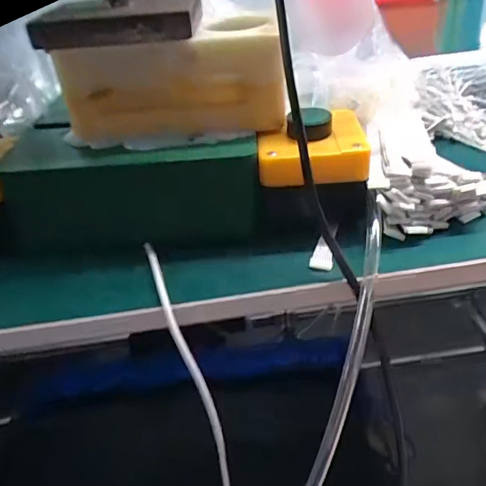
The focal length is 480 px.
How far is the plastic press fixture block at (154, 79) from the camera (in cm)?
29.6
